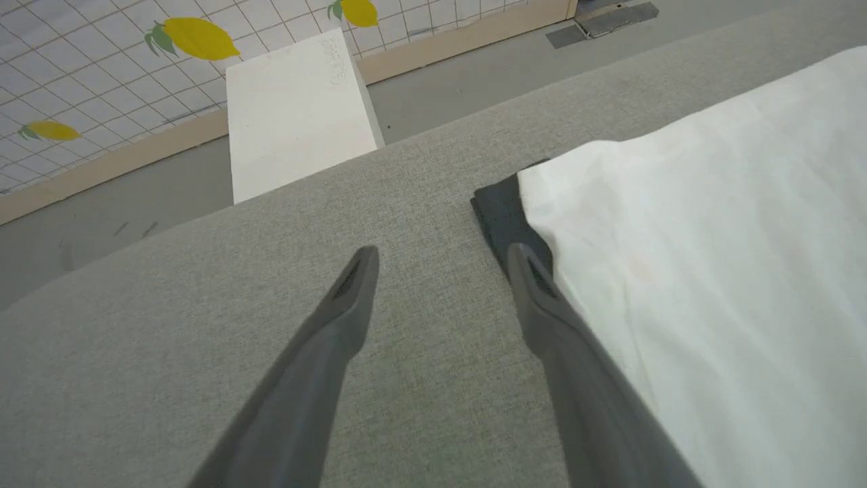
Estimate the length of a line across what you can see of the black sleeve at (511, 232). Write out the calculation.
Physical span ≈ 2.2 cm
Opposite edges: (487, 243), (529, 225)
Apparent span = √((529 − 487)² + (243 − 225)²) = 46 px
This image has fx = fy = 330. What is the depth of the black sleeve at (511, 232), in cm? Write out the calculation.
Distance = focal length × physical span ÷ apparent span = 330 × 2.2 ÷ 46 = 15.8 cm
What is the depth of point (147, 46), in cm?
50.8
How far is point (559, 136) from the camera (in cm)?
18.7
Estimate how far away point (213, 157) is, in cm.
70.8
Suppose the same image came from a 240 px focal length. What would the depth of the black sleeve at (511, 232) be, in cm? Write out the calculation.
Distance = focal length × physical span ÷ apparent span = 240 × 2.2 ÷ 46 = 11.5 cm
